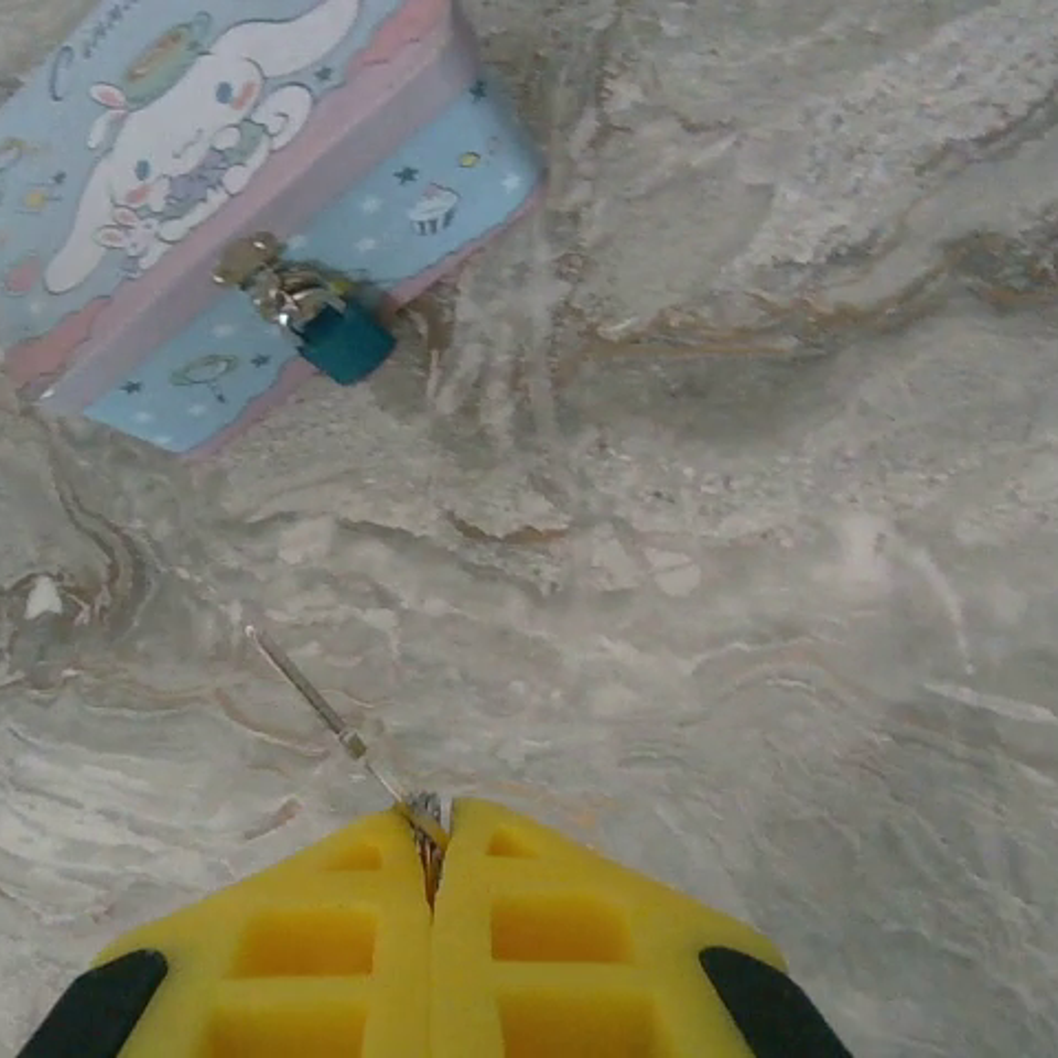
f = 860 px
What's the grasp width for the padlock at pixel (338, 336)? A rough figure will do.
About 2 cm

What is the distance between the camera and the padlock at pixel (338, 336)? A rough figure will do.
About 28 cm

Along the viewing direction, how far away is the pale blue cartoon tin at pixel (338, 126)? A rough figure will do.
About 23 cm

